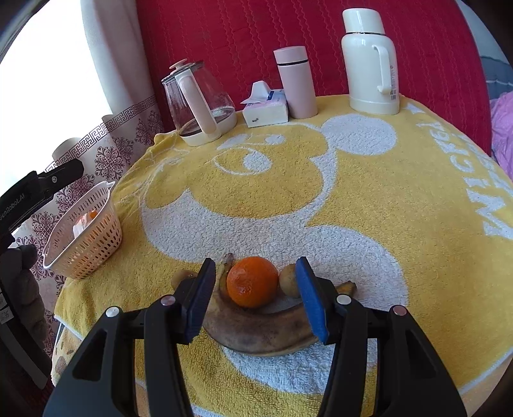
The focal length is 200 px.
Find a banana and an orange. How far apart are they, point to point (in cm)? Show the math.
Banana: at (244, 330), depth: about 10.8 cm
Orange: at (252, 281), depth: about 12.4 cm
Offset across the image: about 2.9 cm
Depth offset = 12.4 - 10.8 = 1.6 cm
Straight-line distance = sqrt(offset across the image^2 + depth offset^2) = sqrt(2.9^2 + 1.6^2) = 3.3 cm
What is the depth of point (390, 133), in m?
0.254
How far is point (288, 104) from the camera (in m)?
0.376
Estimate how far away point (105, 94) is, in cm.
51.1
